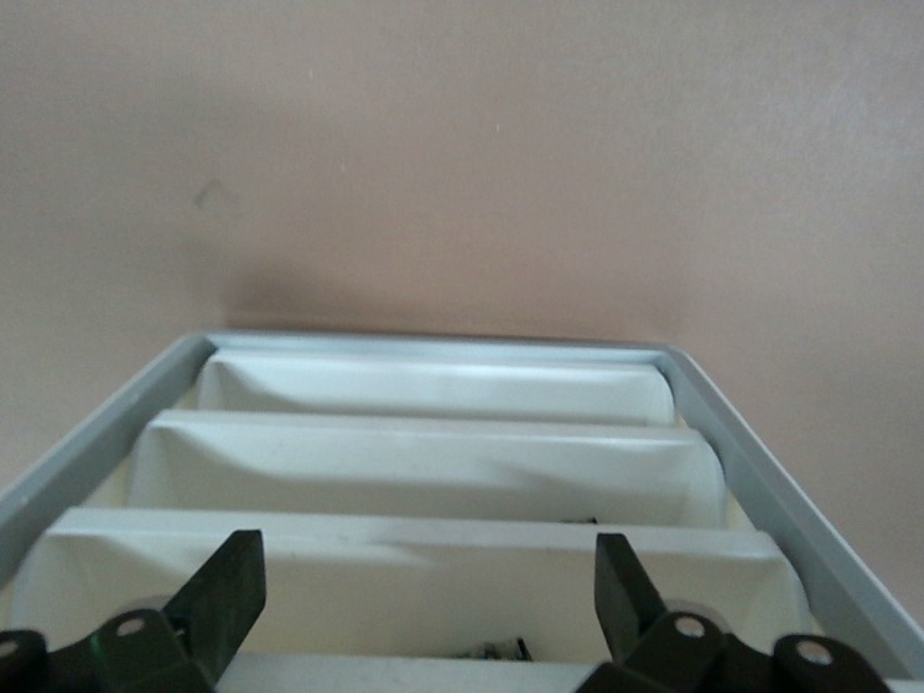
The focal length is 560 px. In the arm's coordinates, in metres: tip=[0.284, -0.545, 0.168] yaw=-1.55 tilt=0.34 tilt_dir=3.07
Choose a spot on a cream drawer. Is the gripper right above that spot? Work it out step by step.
Cream drawer: at (420, 579)
Going straight down, the gripper lands at: (455, 343)
Gap right in the picture ≈ -0.007 m
Gap up in the picture ≈ -0.028 m
Picture right, in the arm's axes = (cos(yaw), sin(yaw)) = (cos(-1.55), sin(-1.55)) = (0.021, -1.000)
Picture up, in the arm's axes = (-sin(yaw), cos(yaw)) = (1.000, 0.021)
Move = gap right × picture right + gap up × picture up = -0.007 × (0.021, -1.000) + (-0.028) × (1.000, 0.021) = (-0.028, 0.006) m
Target = tip + move = (0.284, -0.545) + (-0.028, 0.006) = (0.256, -0.539) m
Distance to move = √((-0.028)² + 0.006²) = 0.029 m
Lined up (within 0.02 m)? 0.029 ≥ 0.02, so no
